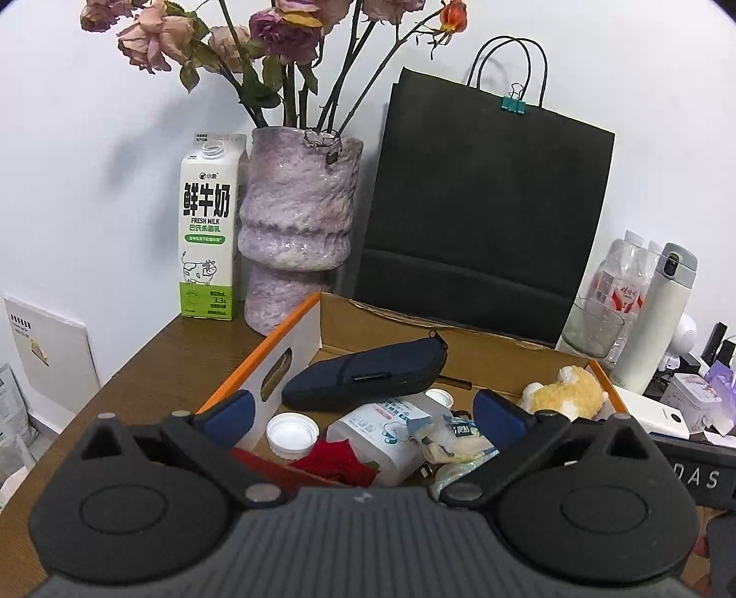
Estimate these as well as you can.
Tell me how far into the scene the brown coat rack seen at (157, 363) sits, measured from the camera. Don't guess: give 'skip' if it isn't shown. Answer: skip
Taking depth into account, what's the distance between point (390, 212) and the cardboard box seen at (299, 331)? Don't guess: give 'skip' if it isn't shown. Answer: Roughly 15.1 cm.
